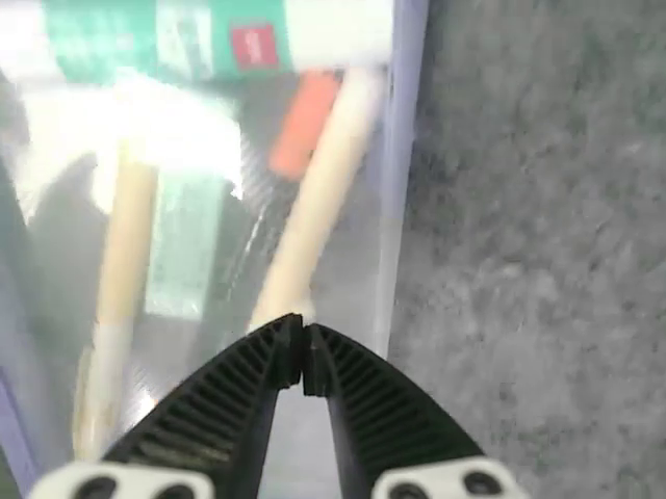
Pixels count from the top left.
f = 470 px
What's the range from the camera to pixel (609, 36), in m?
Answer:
0.109m, roughly.
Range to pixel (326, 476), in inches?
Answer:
Looks like 6.8in.
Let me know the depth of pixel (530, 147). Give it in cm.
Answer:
Depth: 12.1cm.
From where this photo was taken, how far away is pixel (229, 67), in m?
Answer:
I'd say 0.104m.
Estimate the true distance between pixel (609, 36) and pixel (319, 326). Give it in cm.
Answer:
Straight line: 9.8cm.
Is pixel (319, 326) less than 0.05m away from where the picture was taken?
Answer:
no
